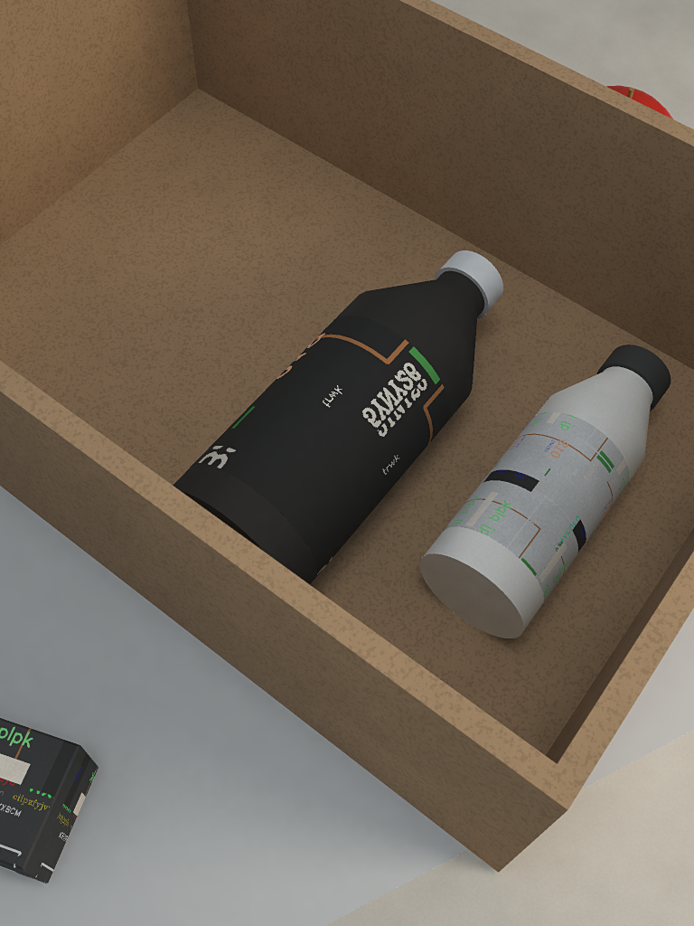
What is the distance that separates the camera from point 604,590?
428 mm

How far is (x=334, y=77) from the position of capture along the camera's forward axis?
500 mm

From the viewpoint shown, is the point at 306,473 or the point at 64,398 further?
the point at 64,398

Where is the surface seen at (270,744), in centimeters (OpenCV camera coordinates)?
(-3.0, 11.2, 39.5)

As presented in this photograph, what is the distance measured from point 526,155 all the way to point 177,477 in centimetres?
21.8

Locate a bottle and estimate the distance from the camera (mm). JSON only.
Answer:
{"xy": [546, 496], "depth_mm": 394}

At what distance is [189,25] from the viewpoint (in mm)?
543

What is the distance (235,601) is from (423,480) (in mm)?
144

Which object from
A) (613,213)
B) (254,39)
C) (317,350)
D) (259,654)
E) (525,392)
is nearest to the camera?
(259,654)

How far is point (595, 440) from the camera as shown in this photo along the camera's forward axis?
0.408 m

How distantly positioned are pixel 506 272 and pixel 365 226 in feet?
0.259

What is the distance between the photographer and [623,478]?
416 millimetres

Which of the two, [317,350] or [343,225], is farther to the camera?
[343,225]

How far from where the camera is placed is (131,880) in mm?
369

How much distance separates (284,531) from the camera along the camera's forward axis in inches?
14.63

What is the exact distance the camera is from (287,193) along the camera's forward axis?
0.539 metres

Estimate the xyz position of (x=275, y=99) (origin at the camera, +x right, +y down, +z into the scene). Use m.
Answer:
(-0.039, -0.198, 0.542)

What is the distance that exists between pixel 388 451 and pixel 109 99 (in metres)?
0.264
